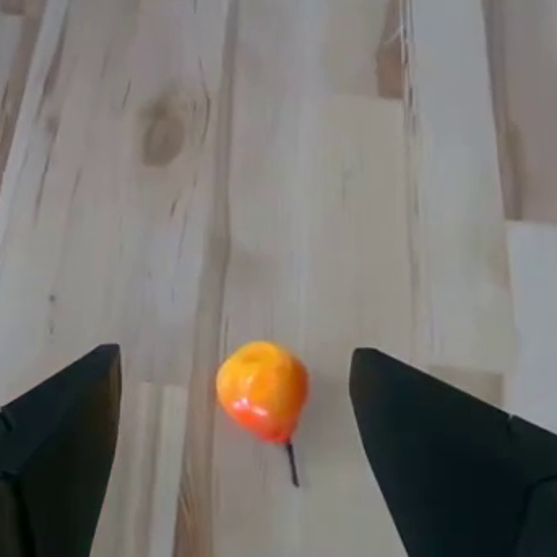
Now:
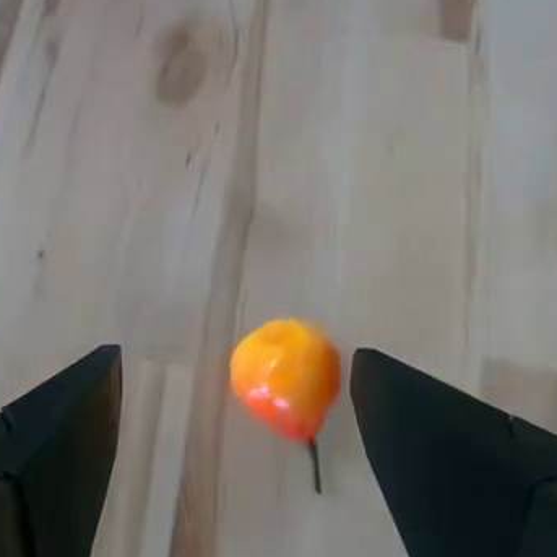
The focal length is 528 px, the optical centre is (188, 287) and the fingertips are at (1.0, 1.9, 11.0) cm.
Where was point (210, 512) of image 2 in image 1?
[206, 508]
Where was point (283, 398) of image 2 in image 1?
[261, 408]
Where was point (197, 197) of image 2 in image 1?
[181, 241]
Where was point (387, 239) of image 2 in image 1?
[343, 266]
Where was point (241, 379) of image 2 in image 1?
[225, 393]
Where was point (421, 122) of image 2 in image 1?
[366, 168]
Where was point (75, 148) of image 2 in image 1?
[76, 207]
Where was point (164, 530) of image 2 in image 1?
[169, 525]
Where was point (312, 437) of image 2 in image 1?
[288, 439]
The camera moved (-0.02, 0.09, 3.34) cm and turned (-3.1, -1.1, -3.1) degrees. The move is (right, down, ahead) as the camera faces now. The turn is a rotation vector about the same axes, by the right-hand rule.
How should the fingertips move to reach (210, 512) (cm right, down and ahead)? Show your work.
In image 1: (206, 508)
Lens distortion: small
With the camera's turn undone = (206, 508) rotated by (3.1, 1.1, 3.1) degrees = (205, 476)
Disparity in y = 476 - 512 = -36 px
Pixels from centre = 476 - 287 = 189 px
Depth = (focal length * move down - pixels from centre * move ahead) / disparity = (528 * 0.09 - 189 * 3.34) / (-36) = (47.52 - 631.26) / (-36) = -583.74 / (-36) = 16.2 cm
Right of the camera = (x - centre x) * depth / focal length = (210 - 188) * 16.2 / 528 = 0.7 cm
Down from the camera = (y - centre y) * depth / focal length = (512 - 287) * 16.2 / 528 = 6.9 cm
Offset = (right, down, depth) - fingertips = (0.7, 6.9, 16.2) - (1.0, 1.9, 11.0) = (-0.3, 5.0, 5.2) cm
Between the fingers? no
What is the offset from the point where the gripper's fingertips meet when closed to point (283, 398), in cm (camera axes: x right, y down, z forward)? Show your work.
In image 1: (261, 408)
Lens distortion: small
With the camera's turn undone = (261, 408) rotated by (3.1, 1.1, 3.1) degrees = (265, 383)
Disparity in x = 265 - 283 = -18 px
Pixels from centre = 265 - 188 = 77 px
Depth = (focal length * move right - pixels from centre * move ahead) / disparity = (528 * (-0.02) - 77 * 3.34) / (-18) = (-10.56 - 257.18) / (-18) = -267.74 / (-18) = 14.9 cm
Right of the camera = (x - centre x) * depth / focal length = (283 - 188) * 14.9 / 528 = 2.7 cm
Down from the camera = (y - centre y) * depth / focal length = (398 - 287) * 14.9 / 528 = 3.1 cm
Offset = (right, down, depth) - fingertips = (2.7, 3.1, 14.9) - (1.0, 1.9, 11.0) = (1.7, 1.2, 3.9) cm
Between the fingers? no
